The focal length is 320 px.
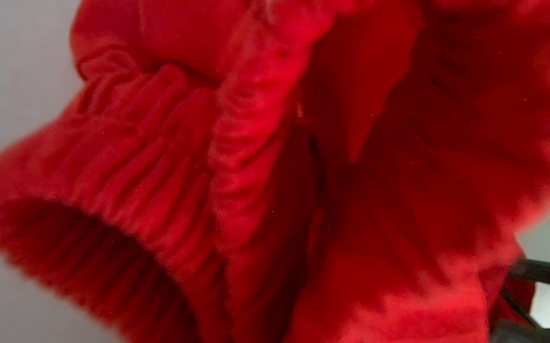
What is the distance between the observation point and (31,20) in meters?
0.080

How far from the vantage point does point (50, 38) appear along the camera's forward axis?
82 millimetres

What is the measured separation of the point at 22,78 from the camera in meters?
0.080

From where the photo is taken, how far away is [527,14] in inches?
1.78

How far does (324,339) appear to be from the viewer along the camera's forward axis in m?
0.064

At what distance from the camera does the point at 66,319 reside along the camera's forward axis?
0.292 feet

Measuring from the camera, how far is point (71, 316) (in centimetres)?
9.0

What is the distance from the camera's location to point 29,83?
0.265 feet

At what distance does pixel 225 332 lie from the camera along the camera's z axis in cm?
7.3
